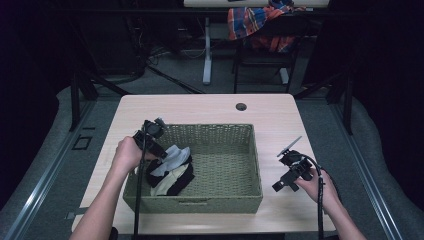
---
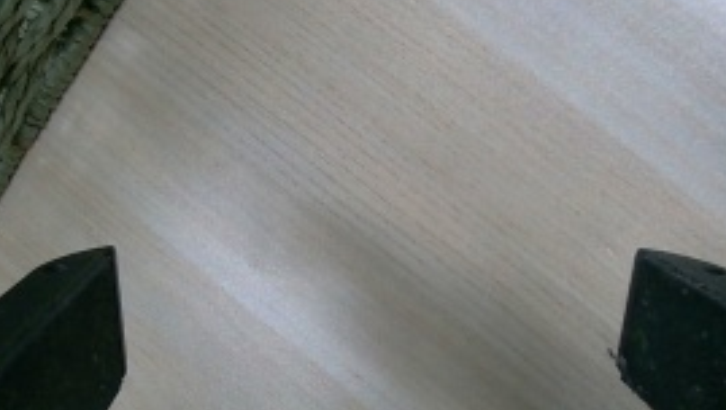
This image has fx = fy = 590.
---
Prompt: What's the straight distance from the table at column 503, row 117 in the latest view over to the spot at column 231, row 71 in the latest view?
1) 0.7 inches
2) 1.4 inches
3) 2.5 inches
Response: 3

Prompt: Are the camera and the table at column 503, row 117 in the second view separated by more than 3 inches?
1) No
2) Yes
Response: 2

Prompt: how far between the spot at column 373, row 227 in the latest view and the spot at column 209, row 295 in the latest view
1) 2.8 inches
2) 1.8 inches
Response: 2

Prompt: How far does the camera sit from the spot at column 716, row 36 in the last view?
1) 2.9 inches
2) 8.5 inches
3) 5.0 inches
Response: 3

